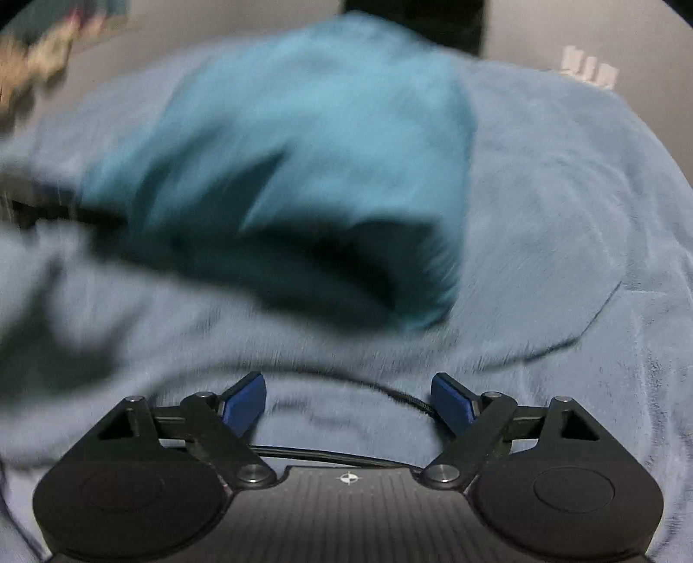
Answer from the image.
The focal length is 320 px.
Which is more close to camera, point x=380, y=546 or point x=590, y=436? point x=380, y=546
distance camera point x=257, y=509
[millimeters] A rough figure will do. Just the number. 46
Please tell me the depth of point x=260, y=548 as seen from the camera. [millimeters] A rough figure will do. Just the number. 37
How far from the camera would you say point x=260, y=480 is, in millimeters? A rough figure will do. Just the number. 55
